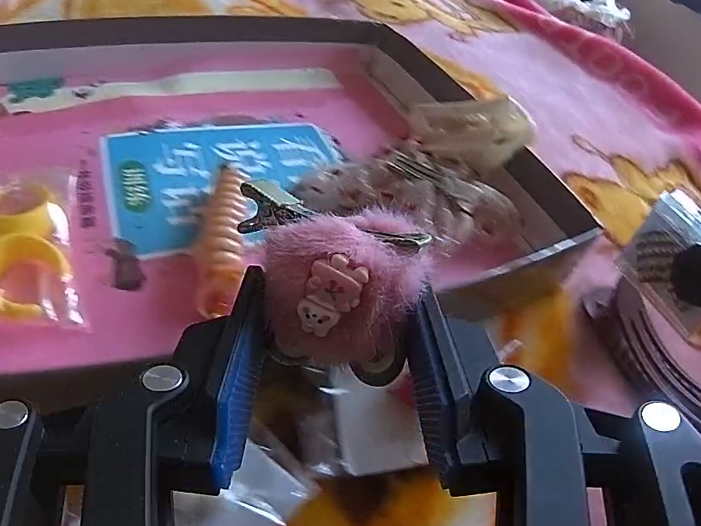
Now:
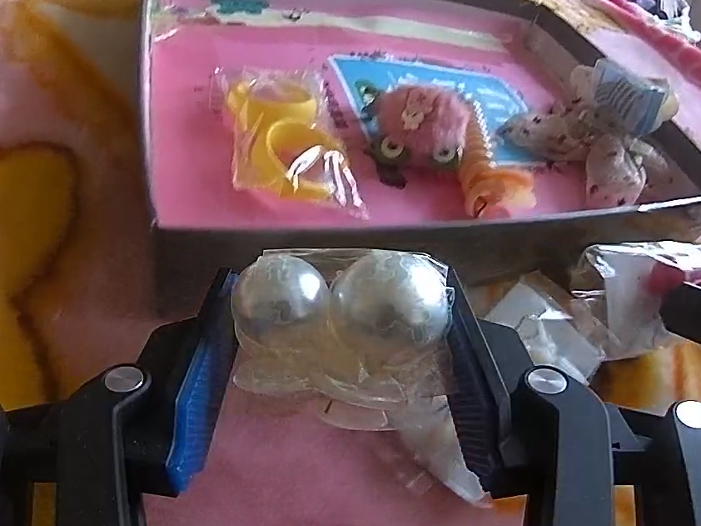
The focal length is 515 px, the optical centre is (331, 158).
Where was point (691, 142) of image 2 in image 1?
[553, 168]
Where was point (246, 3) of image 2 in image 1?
[42, 85]
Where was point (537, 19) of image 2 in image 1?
[378, 43]
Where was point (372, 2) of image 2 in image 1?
[178, 58]
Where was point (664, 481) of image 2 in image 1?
on the gripper
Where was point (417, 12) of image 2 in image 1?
[228, 60]
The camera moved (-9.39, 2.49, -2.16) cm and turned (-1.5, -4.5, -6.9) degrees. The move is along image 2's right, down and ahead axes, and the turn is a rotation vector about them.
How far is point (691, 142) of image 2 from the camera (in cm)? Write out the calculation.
Match in image 1: (553, 168)
Lens distortion: too large to triangulate
Depth: about 26.1 cm
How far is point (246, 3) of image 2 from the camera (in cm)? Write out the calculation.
Match in image 1: (42, 85)
Lens distortion: too large to triangulate
Depth: about 30.5 cm
